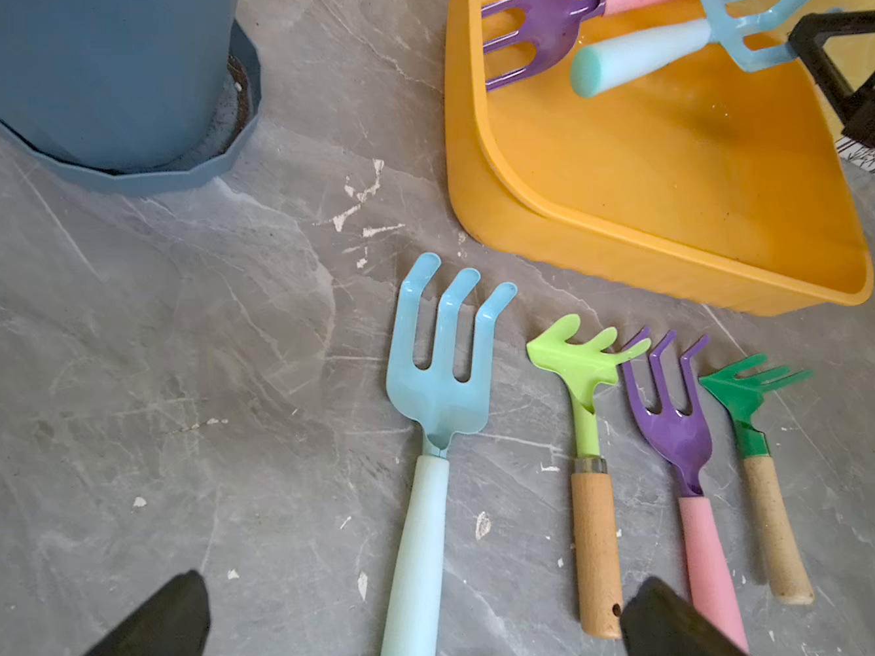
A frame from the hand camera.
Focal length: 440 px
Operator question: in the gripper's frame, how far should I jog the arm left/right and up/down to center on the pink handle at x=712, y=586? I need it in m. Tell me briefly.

Move 0.19 m right and 0.15 m down.

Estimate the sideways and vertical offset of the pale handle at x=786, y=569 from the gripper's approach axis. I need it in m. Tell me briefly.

Move the gripper 0.25 m right and 0.16 m down.

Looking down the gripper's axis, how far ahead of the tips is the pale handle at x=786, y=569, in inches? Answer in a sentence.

Along the tool axis, the pale handle at x=786, y=569 sits beyond the tool tip by 5 in.

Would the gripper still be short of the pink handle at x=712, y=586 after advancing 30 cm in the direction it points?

no

